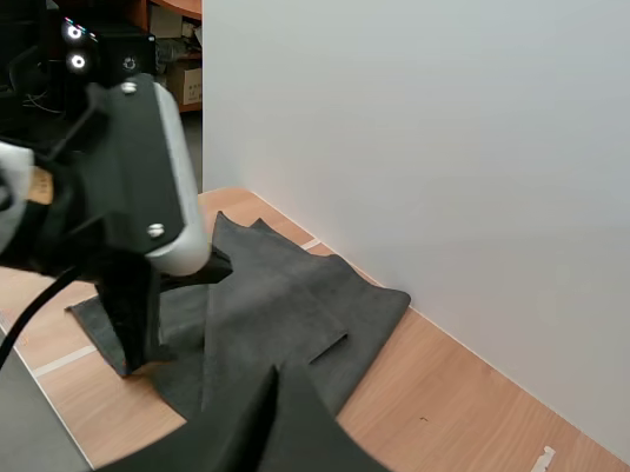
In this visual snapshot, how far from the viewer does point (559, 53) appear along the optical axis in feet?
1.41

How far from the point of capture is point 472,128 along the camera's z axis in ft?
1.70

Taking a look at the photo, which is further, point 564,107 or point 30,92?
point 30,92

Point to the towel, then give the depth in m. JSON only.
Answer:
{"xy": [296, 299], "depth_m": 0.639}

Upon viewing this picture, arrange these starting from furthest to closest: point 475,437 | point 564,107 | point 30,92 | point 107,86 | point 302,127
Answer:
point 107,86
point 30,92
point 302,127
point 475,437
point 564,107

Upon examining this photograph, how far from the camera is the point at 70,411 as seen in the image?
45.7 cm

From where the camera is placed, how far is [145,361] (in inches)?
10.51

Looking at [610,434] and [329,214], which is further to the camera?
[329,214]

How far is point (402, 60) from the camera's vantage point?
55.2 cm

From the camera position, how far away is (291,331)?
1.934 feet

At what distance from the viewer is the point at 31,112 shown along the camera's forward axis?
2.40 m

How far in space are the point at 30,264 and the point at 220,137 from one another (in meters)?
0.67

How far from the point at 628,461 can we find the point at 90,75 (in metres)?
2.36

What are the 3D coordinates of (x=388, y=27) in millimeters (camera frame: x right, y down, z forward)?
(88, -249, 550)

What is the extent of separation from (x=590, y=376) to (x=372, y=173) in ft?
1.23

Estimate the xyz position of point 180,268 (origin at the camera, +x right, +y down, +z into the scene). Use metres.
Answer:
(-0.064, 0.016, 0.219)

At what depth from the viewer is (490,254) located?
55.7 centimetres

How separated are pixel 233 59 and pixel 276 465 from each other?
2.596ft
